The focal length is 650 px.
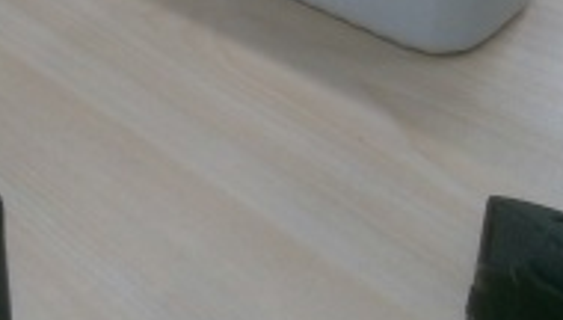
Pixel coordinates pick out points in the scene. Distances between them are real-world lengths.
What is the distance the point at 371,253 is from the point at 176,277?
58mm

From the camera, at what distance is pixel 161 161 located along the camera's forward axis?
0.719ft

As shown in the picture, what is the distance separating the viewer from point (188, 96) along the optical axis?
24.2 centimetres

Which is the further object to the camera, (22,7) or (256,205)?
(22,7)

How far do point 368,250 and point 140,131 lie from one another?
0.300ft

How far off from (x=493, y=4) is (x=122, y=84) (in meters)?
0.137

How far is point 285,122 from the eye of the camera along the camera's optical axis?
0.758 feet

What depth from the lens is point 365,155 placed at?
0.221m

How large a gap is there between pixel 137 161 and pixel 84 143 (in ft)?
0.075

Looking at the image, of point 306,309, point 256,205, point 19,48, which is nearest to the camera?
point 306,309

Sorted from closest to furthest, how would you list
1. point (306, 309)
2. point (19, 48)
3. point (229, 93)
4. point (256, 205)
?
point (306, 309)
point (256, 205)
point (229, 93)
point (19, 48)

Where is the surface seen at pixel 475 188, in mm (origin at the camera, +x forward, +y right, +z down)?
(211, 59, 9)

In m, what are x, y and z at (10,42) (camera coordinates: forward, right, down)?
(0.267, -0.118, -0.051)

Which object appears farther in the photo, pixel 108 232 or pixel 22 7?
pixel 22 7

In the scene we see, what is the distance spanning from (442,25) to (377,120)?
0.042 meters

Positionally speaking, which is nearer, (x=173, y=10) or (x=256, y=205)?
(x=256, y=205)

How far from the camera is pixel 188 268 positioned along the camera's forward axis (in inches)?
7.48

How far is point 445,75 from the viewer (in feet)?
0.811

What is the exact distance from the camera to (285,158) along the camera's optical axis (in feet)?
0.722

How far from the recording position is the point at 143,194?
0.687 ft

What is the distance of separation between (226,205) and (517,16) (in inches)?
5.63

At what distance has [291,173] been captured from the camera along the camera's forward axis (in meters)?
0.215

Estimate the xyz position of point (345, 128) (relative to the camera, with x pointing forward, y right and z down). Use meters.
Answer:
(0.229, 0.021, -0.011)
